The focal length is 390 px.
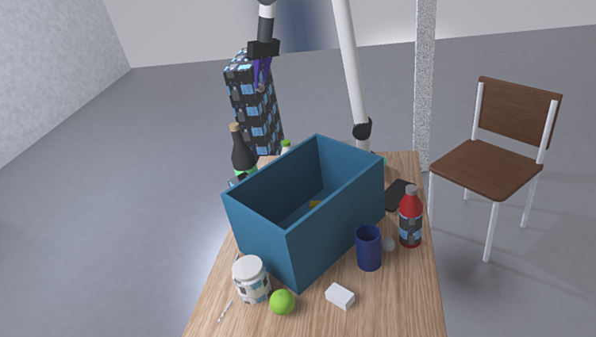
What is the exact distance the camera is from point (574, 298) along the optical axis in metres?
1.86

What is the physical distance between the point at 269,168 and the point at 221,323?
43.7 centimetres

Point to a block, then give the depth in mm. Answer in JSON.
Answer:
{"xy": [340, 296], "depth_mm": 946}

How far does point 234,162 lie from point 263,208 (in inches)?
7.33

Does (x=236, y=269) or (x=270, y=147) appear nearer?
(x=236, y=269)

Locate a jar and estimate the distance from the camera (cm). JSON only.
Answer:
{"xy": [251, 279], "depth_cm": 94.3}

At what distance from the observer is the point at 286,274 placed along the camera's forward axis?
3.242 feet

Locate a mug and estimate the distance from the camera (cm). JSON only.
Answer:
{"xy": [369, 249], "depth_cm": 97.6}

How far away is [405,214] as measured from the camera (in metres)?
1.01

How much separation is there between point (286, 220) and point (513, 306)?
1.36 meters

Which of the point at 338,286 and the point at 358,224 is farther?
the point at 358,224

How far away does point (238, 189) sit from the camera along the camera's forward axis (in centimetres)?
107.0

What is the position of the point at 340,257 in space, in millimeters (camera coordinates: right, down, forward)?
(118, 250, 1081)

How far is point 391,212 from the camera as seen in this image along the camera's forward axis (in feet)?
3.94

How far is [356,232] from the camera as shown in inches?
39.67

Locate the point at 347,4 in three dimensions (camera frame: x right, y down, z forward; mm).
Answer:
(145, -476, 1129)

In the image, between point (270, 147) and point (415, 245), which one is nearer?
point (415, 245)

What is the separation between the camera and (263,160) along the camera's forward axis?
1.57 m

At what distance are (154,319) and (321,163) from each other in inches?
58.88

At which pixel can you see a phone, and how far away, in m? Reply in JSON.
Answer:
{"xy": [395, 194], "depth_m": 1.258}

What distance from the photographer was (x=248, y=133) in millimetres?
2818
